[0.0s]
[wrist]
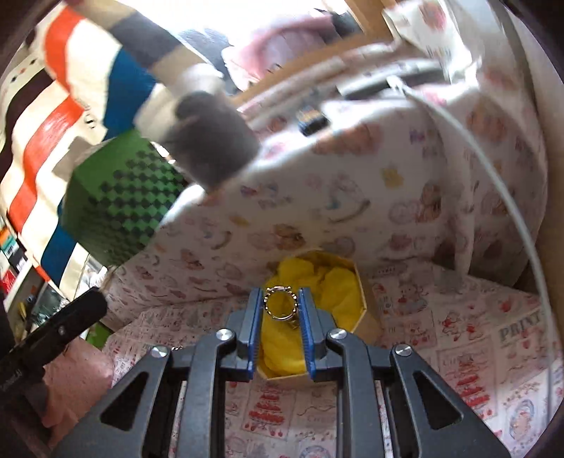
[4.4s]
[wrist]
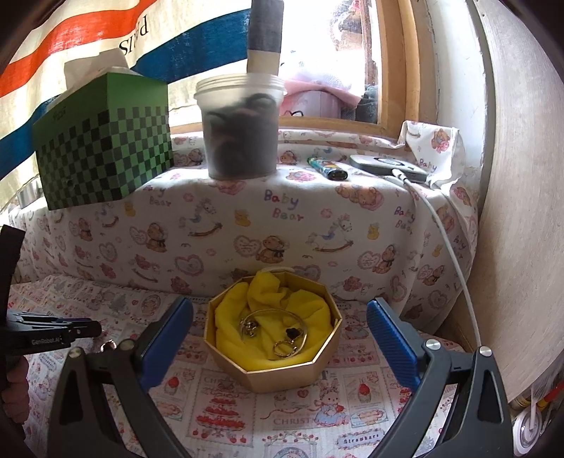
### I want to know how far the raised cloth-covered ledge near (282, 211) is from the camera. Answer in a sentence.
The raised cloth-covered ledge near (282, 211) sits 192 millimetres from the camera.

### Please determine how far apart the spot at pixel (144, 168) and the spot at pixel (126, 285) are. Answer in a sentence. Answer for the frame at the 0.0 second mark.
The distance from the spot at pixel (144, 168) to the spot at pixel (126, 285) is 275 millimetres.

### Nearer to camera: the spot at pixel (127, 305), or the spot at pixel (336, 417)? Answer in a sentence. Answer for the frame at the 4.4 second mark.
Of the spot at pixel (336, 417) and the spot at pixel (127, 305), the one nearer the lens is the spot at pixel (336, 417).

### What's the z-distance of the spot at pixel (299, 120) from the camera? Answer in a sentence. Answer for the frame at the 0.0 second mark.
The spot at pixel (299, 120) lies at roughly 165 millimetres from the camera.

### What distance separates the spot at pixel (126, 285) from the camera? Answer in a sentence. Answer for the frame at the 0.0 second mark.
Looking through the camera, the spot at pixel (126, 285) is about 366 millimetres away.

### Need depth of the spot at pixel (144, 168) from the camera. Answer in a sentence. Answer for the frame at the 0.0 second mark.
The camera is separated from the spot at pixel (144, 168) by 234 millimetres.

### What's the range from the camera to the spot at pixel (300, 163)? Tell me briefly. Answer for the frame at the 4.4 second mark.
The spot at pixel (300, 163) sits 268 millimetres from the camera.

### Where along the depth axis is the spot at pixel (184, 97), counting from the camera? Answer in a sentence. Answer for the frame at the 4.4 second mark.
Along the camera's viewing axis, the spot at pixel (184, 97) is 221 millimetres out.

